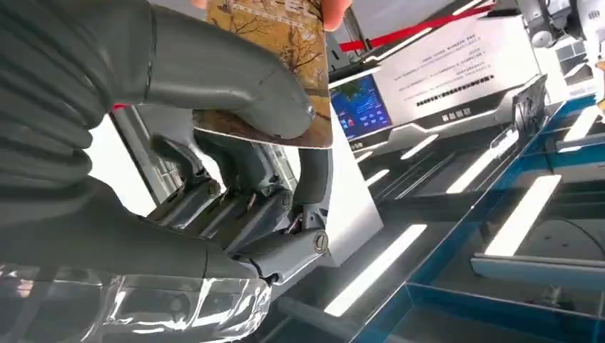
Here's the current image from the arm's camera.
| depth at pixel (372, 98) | 20 ft |
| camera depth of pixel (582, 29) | 4 ft |
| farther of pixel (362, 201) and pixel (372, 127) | Pixel (372, 127) |
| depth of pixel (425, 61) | 20 ft |
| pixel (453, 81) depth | 20 ft |
